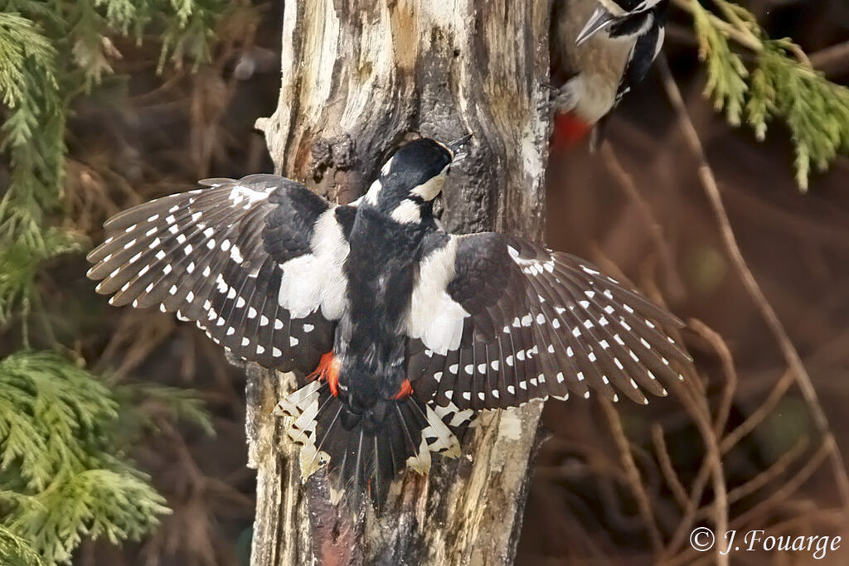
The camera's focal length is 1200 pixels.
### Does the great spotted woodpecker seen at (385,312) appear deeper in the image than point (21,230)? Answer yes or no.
no

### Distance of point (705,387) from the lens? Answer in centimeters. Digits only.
105.1

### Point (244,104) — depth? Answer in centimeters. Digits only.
102.5

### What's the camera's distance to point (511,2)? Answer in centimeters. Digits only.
77.6

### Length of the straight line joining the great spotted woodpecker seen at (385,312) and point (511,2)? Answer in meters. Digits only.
0.221

